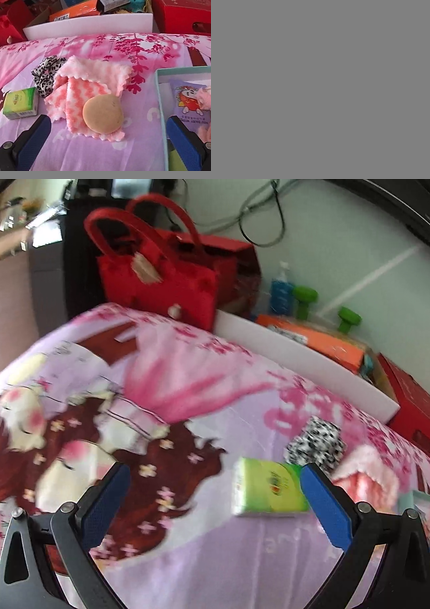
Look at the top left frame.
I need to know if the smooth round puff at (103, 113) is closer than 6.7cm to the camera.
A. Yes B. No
B. No
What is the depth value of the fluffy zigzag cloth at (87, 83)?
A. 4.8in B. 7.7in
B. 7.7in
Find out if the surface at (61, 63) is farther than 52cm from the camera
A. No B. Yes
A. No
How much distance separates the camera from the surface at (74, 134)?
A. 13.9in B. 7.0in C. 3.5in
B. 7.0in
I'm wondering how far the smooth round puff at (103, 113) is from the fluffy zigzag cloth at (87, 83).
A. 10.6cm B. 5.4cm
B. 5.4cm
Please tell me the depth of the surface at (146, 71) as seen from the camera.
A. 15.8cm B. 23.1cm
B. 23.1cm
